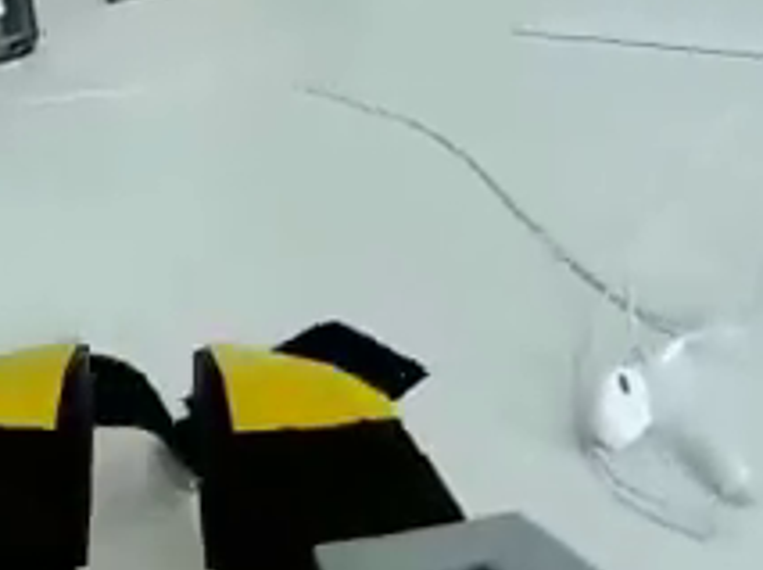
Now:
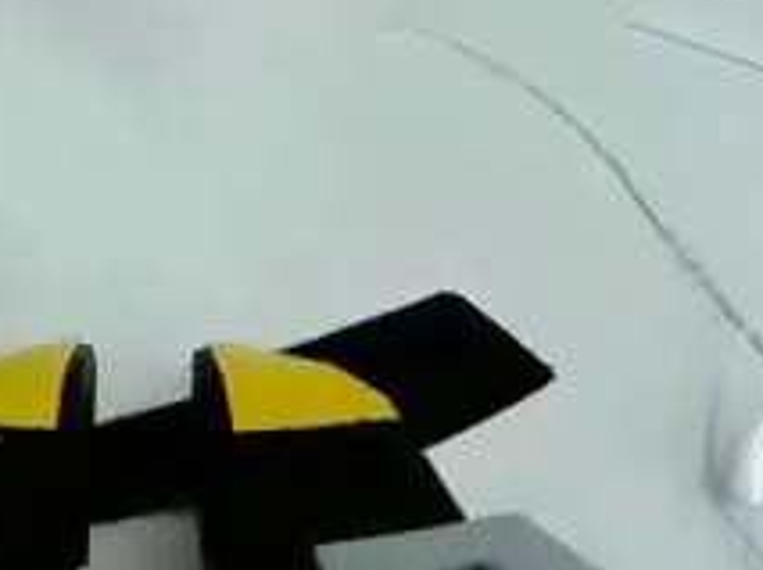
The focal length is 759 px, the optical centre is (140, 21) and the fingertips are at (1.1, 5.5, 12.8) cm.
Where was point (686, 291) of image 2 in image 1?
[552, 271]
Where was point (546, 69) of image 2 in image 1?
[421, 98]
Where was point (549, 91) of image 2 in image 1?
[422, 119]
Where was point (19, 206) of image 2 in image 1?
out of view
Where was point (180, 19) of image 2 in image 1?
[84, 121]
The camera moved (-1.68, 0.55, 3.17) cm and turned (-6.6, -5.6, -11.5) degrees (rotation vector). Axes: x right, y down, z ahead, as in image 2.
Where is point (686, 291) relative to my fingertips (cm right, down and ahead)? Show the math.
In image 1: (552, 271)
Lens distortion: too large to triangulate
Depth ≈ 13.9 cm
Right of the camera ≈ 13.2 cm
Down from the camera ≈ 6.5 cm
From the fingertips = (right, down, depth) - fingertips = (13.2, 6.5, 13.9) - (1.1, 5.5, 12.8) = (12.1, 1.0, 1.1) cm
Between the fingers? no
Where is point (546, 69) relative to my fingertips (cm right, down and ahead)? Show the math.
In image 1: (421, 98)
Lens distortion: too large to triangulate
Depth ≈ 29.1 cm
Right of the camera ≈ 17.4 cm
Down from the camera ≈ 2.1 cm
From the fingertips = (right, down, depth) - fingertips = (17.4, 2.1, 29.1) - (1.1, 5.5, 12.8) = (16.3, -3.4, 16.3) cm
Between the fingers? no
